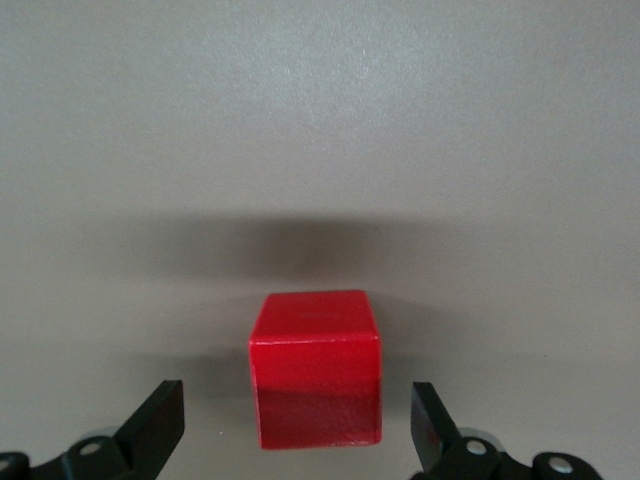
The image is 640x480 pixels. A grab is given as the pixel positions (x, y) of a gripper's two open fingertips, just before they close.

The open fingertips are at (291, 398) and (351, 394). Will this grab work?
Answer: No

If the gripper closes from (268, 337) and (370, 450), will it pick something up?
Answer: No

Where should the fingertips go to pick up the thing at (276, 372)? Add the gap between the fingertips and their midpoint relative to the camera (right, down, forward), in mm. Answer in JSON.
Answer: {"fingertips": [[238, 357], [398, 352]], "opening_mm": 70, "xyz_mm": [-2, 49, 170]}

